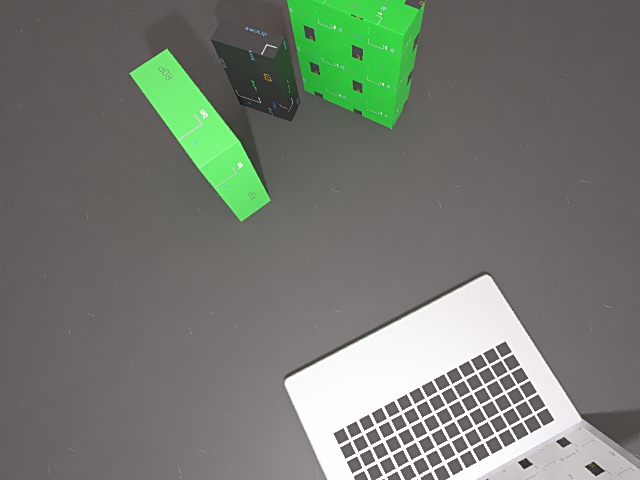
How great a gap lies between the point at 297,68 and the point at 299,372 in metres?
0.505

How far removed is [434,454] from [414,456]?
0.026 meters

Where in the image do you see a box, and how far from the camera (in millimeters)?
(258, 68), 624 millimeters

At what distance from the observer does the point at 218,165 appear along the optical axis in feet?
1.740

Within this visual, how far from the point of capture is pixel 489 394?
0.583 metres

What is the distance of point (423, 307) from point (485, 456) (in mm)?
201

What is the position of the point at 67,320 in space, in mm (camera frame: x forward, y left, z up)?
(674, 385, -123)

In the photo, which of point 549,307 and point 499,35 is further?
point 499,35

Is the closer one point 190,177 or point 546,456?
point 546,456

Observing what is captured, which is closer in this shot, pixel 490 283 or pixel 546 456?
pixel 546 456

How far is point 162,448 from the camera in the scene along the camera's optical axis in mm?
611

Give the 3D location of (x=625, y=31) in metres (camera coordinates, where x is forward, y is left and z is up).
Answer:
(0.730, -0.505, 0.345)

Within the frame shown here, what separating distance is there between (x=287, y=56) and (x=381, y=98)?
14.9cm

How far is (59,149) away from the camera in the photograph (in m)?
0.761

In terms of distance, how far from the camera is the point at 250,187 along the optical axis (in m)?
0.624

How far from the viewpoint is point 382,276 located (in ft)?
2.136

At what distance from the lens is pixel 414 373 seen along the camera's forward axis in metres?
0.598

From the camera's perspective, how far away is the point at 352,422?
23.14 inches
